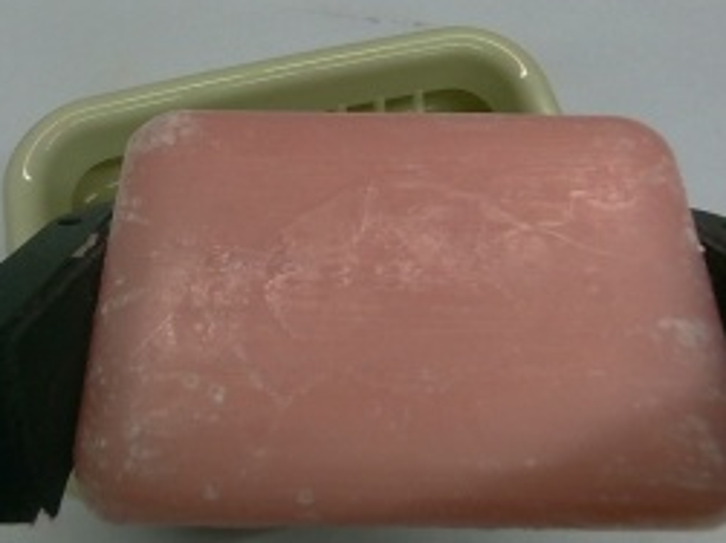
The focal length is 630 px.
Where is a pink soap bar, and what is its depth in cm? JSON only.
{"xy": [409, 345], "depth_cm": 7.0}
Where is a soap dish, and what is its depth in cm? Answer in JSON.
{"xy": [446, 70], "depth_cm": 15.1}
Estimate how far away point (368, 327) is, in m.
0.071
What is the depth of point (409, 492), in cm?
6.5
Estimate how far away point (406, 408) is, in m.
0.068
